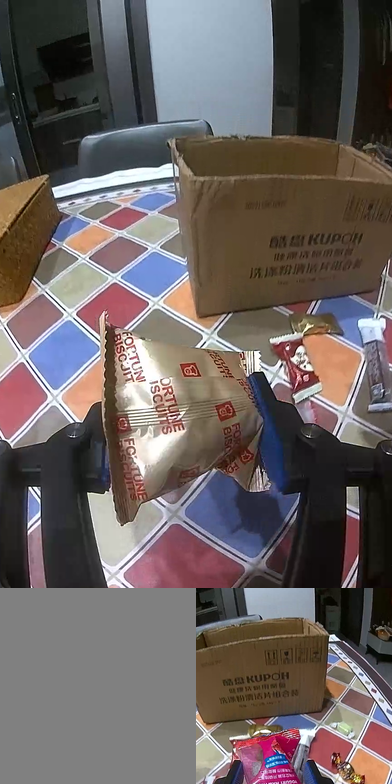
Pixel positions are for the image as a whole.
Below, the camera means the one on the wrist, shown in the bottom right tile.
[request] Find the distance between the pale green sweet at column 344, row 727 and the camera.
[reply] 0.266m
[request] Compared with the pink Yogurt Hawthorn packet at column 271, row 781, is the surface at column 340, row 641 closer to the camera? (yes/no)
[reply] no
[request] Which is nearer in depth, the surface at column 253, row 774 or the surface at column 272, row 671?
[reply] the surface at column 253, row 774
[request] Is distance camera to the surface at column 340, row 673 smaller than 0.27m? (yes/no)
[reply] no
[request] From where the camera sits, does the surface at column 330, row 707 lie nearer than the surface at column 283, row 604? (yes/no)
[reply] yes
